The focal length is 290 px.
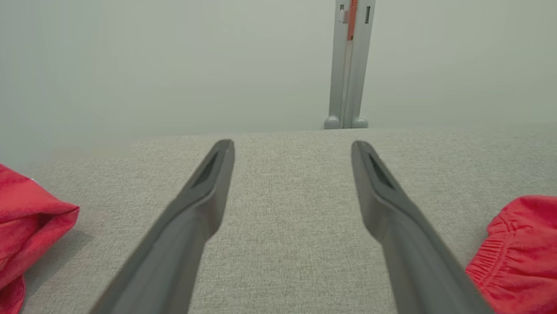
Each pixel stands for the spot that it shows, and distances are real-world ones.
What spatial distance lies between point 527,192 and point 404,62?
17.65 inches

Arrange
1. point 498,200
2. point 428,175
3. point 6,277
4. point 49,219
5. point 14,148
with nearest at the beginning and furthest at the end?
point 6,277, point 49,219, point 498,200, point 428,175, point 14,148

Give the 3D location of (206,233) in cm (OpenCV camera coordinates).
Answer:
(-1.9, 2.0, 8.0)

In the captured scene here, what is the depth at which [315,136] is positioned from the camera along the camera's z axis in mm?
407

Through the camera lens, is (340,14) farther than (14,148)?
No

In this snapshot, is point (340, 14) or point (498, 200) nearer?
point (498, 200)

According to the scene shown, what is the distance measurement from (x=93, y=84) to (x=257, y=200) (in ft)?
1.941

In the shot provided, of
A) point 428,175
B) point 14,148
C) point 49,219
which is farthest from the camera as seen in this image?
point 14,148

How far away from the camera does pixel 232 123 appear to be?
2.413ft

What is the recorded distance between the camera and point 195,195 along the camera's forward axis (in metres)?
0.079

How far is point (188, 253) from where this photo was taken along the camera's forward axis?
7.0 cm

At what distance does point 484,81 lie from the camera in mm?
684

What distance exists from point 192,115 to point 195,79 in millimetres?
95

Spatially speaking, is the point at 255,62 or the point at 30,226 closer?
the point at 30,226

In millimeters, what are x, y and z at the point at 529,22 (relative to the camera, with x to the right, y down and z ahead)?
(563, -300, 609)

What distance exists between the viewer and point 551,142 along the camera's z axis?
37.7 centimetres

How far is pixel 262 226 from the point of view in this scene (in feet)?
0.850

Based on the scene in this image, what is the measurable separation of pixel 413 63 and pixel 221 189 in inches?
27.31

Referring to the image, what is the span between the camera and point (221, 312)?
0.201 meters

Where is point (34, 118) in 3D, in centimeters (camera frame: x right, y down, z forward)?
(-59.4, -9.4, 70.3)

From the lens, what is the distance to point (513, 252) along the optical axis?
179 mm

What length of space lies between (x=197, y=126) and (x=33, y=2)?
1.363 ft

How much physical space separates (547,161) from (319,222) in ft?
0.976
